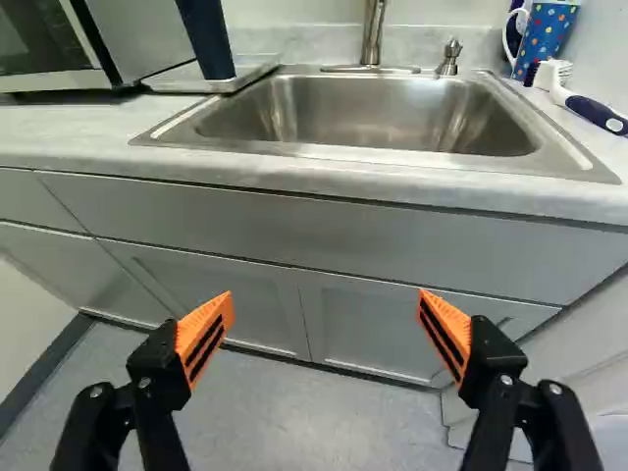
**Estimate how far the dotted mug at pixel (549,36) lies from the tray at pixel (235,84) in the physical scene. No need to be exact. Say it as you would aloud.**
Sixty-five centimetres.

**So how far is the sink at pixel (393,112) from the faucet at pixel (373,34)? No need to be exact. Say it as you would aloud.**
Eighteen centimetres.

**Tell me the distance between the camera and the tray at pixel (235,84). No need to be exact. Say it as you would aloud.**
Fifty centimetres.

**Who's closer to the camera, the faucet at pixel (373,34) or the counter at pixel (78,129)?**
The counter.

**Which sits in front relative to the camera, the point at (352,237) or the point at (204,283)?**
The point at (352,237).

